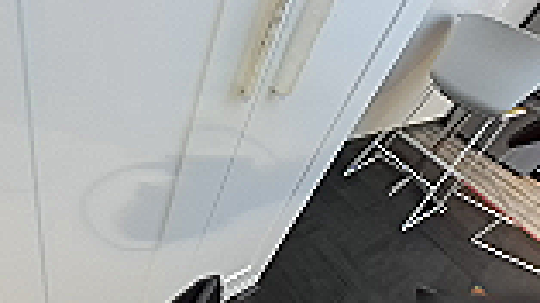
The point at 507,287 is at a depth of one hundred seventy-one centimetres.
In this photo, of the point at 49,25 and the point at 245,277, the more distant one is the point at 245,277.
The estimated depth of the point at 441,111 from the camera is three hundred nine centimetres.
